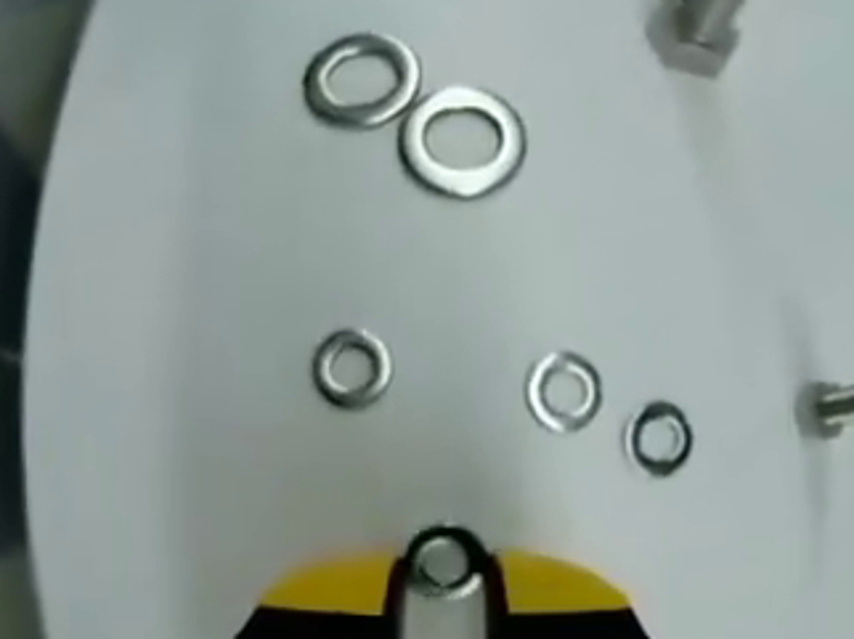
Input: Tell me how wide the small washer near (465, 184) is.
(A) 0.072 m (B) 0.324 m (C) 0.034 m (D) 0.152 m
Output: (C)
